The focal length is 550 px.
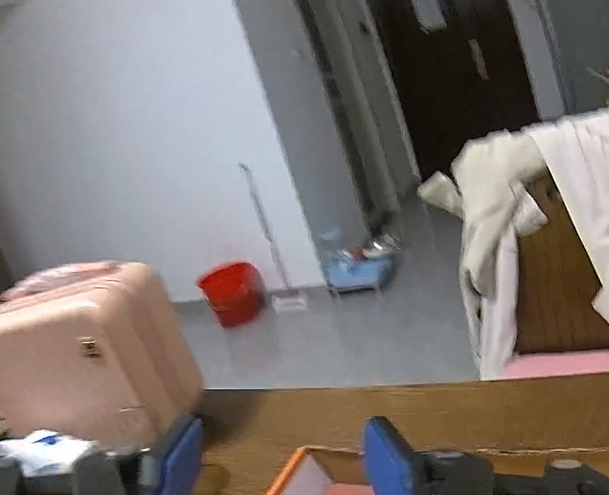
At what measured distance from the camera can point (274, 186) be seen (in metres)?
2.928

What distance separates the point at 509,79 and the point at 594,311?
3681 mm

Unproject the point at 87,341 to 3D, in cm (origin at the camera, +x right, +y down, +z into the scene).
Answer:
(-25.7, 10.8, 60.9)

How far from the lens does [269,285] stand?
3170mm

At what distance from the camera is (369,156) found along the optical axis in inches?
161.74

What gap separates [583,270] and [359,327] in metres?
1.687

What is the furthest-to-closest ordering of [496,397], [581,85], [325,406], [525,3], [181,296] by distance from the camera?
1. [525,3]
2. [181,296]
3. [581,85]
4. [325,406]
5. [496,397]

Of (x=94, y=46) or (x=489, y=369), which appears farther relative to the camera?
(x=94, y=46)

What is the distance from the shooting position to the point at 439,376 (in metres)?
1.991

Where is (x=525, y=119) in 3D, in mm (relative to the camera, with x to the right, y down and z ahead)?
(1823, -1088, 4216)

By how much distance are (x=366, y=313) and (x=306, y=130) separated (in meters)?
1.115

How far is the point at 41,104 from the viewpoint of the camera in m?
3.292

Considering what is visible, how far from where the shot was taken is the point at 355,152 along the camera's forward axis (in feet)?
12.716

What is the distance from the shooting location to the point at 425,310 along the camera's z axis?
255.8cm

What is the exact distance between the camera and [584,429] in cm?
48.0

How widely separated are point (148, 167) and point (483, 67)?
110.21 inches

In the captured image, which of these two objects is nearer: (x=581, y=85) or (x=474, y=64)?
(x=581, y=85)

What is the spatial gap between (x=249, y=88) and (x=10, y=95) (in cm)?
188.5

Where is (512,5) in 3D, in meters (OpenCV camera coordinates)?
(1.676, -1.980, 3.911)

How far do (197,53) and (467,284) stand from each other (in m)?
2.208

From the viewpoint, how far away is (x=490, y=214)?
104.1cm

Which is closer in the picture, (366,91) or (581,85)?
(581,85)

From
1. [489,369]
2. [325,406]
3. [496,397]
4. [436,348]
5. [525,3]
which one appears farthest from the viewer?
[525,3]
